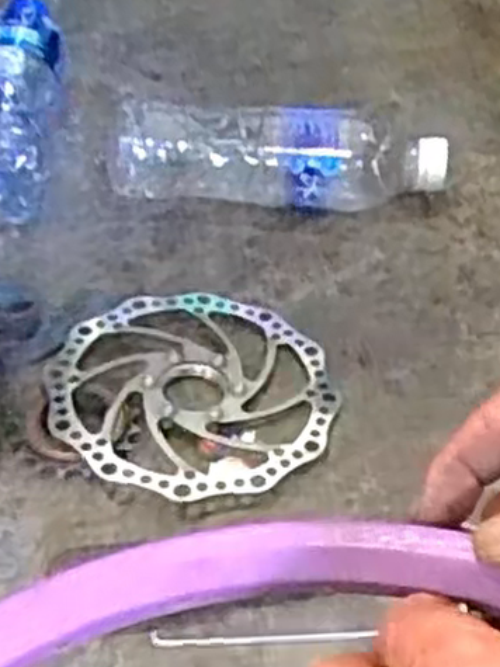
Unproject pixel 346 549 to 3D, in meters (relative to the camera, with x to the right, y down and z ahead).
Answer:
(0.029, 0.064, 0.302)

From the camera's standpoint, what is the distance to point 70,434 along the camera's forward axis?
1.710ft

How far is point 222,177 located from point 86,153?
10.3cm

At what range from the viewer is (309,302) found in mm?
616

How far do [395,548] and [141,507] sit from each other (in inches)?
9.07

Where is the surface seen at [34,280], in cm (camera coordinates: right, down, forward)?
(-12.8, -3.1, 62.3)

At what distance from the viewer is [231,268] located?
2.097 ft

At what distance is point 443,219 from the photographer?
0.68 m

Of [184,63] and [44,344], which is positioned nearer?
[44,344]

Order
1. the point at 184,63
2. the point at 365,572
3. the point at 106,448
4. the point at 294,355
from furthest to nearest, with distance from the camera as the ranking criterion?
the point at 184,63 → the point at 294,355 → the point at 106,448 → the point at 365,572

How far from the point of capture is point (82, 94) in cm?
76.3

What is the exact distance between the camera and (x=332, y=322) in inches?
23.72

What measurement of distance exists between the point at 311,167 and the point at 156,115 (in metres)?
0.10

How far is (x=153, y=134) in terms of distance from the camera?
668 mm

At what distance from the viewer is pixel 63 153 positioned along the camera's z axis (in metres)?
0.72

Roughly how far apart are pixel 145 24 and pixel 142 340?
366 mm

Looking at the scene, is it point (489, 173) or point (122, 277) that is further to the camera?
point (489, 173)

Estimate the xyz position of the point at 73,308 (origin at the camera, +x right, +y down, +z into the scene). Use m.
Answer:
(-0.103, -0.014, 0.610)

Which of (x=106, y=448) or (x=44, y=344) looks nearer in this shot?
(x=106, y=448)

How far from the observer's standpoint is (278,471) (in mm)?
515

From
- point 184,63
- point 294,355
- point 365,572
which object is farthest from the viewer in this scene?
point 184,63

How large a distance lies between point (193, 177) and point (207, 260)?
71 mm

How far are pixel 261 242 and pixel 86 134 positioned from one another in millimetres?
170
